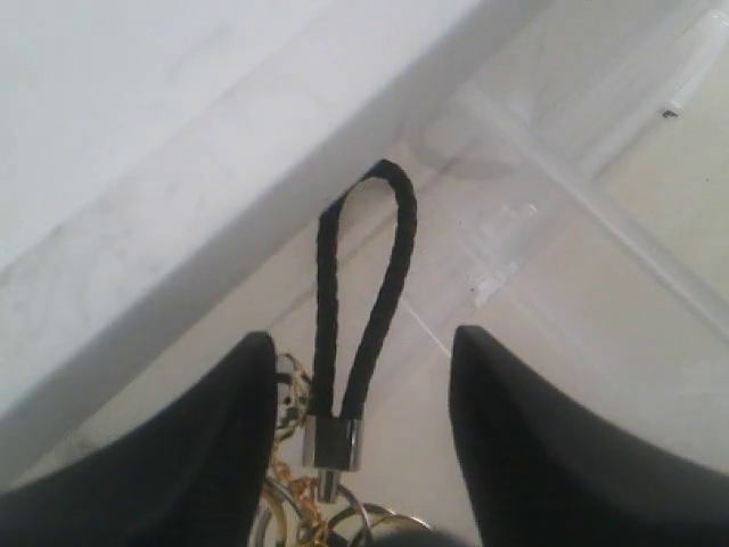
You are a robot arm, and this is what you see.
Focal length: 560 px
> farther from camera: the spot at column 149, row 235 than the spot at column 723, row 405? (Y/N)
N.
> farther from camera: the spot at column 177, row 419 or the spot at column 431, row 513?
The spot at column 431, row 513.
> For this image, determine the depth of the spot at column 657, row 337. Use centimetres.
About 30.6 cm.
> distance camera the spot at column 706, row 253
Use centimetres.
About 31.8 cm.
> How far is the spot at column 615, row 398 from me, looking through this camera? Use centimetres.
About 29.9 cm.
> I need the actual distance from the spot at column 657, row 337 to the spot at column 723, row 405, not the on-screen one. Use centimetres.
About 4.4 cm.
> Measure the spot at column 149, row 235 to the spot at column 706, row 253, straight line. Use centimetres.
About 32.1 cm.
